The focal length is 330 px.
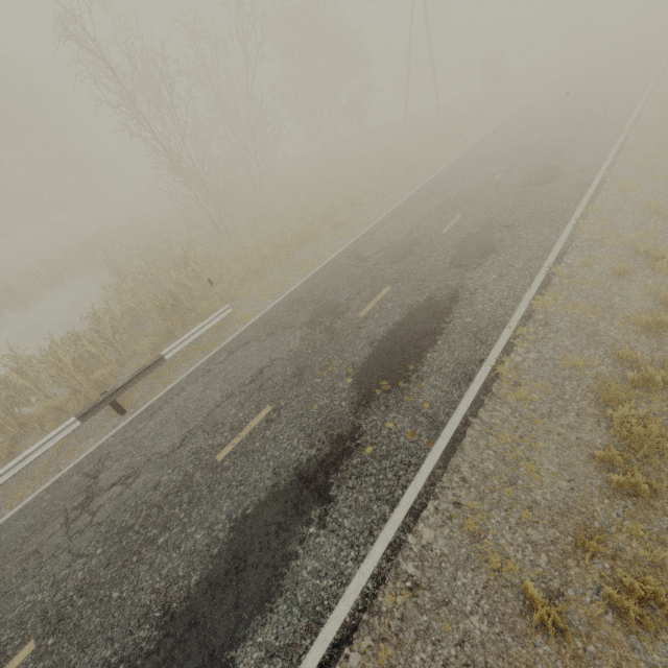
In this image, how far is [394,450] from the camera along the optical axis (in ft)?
19.9

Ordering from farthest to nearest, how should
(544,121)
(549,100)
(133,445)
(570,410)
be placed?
(549,100) > (544,121) > (133,445) > (570,410)

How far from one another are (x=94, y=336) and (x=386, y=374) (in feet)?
31.6

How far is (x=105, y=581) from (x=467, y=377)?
7.43 metres

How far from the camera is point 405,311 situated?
901cm

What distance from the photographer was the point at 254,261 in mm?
14117

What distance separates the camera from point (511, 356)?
7160 mm

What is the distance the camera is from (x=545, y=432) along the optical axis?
5.75m

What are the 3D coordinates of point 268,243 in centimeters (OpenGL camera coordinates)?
(-332, 460, -1700)

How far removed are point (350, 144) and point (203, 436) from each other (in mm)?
29673

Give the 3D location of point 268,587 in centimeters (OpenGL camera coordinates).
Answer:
(-96, -372, -491)

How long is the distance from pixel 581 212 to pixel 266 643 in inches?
529

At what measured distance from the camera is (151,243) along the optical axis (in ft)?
62.7

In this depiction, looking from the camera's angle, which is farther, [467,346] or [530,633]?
[467,346]

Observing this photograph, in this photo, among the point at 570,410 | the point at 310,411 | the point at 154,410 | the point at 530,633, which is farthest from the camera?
the point at 154,410

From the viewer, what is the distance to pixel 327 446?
6461 mm

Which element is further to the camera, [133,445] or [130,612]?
[133,445]

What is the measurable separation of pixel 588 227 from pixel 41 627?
1525cm

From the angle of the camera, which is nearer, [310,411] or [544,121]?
[310,411]

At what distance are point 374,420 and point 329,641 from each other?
3.36m

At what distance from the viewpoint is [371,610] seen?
453 centimetres

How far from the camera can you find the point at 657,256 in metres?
8.09

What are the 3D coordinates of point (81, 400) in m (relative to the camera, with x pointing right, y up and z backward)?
(-7.52, -1.98, -9.96)
